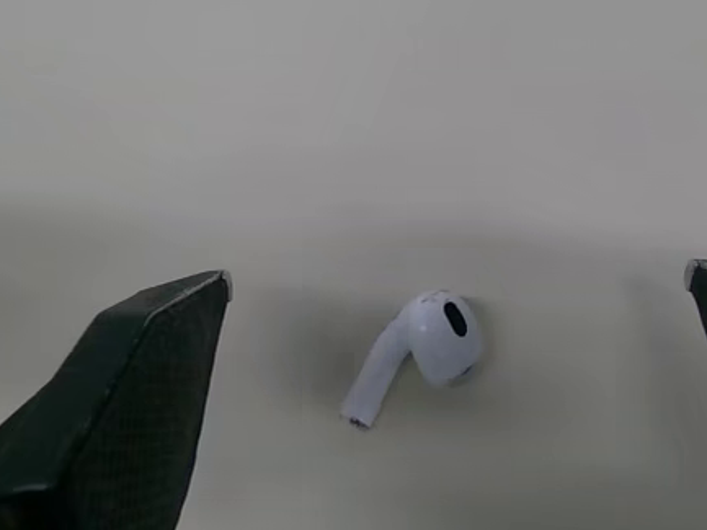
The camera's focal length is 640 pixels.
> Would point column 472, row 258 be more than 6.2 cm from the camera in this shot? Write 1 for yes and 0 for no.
1
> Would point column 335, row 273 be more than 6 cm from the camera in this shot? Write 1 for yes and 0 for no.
1
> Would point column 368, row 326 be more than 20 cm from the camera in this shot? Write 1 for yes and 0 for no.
0
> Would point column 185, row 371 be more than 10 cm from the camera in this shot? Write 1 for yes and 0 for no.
0
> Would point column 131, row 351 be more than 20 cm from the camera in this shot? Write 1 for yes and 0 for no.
0
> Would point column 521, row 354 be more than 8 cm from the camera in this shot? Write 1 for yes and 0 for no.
1
